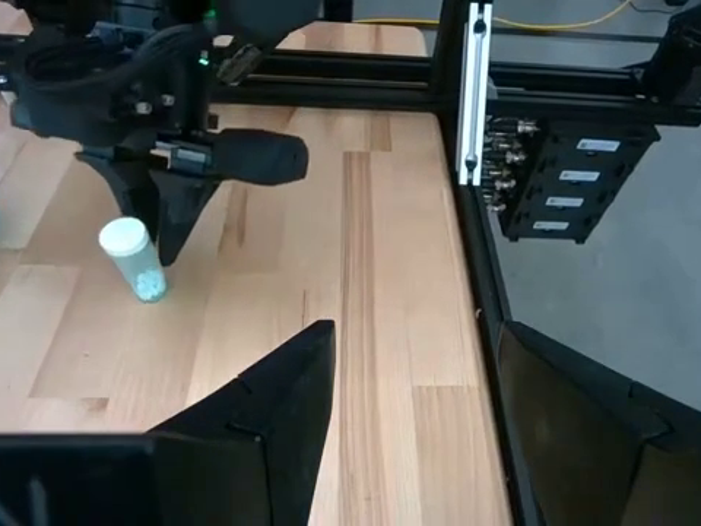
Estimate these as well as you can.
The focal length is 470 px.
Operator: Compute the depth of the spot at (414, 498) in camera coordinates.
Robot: 26.4 cm
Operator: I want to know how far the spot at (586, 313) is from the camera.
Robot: 139.0 cm
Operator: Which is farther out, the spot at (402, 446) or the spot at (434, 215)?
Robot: The spot at (434, 215)
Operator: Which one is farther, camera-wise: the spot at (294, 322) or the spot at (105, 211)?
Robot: The spot at (105, 211)
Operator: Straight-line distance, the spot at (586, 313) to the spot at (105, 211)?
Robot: 136.6 cm
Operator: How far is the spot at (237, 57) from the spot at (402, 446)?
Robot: 36.8 cm
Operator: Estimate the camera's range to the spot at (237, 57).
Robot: 44.4 cm
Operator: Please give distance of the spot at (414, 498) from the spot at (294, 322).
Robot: 13.7 cm
